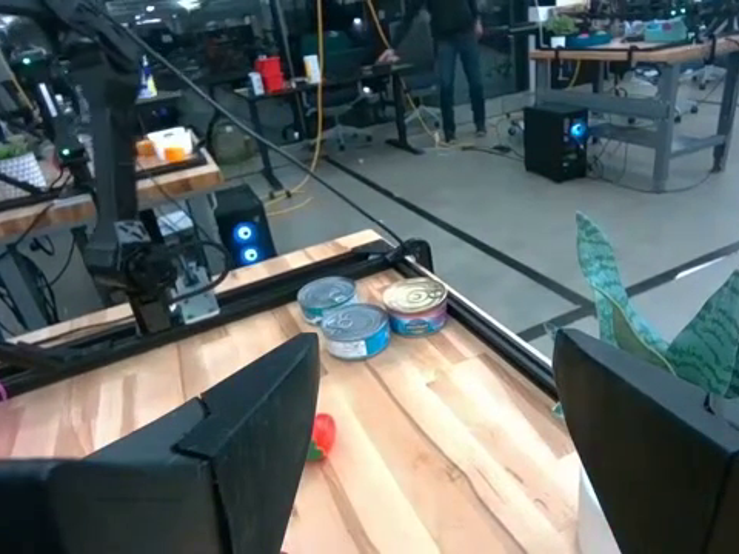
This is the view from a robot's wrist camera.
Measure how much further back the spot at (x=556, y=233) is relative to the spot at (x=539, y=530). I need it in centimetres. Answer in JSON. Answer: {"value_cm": 245}
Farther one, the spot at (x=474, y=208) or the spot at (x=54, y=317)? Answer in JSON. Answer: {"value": "spot at (x=474, y=208)"}
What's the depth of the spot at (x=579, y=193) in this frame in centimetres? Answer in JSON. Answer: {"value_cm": 333}
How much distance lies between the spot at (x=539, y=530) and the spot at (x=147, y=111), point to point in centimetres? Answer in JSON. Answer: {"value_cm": 297}
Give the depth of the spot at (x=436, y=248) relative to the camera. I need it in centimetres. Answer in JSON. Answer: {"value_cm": 294}
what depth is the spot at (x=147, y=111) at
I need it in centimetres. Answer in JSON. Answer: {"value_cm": 280}
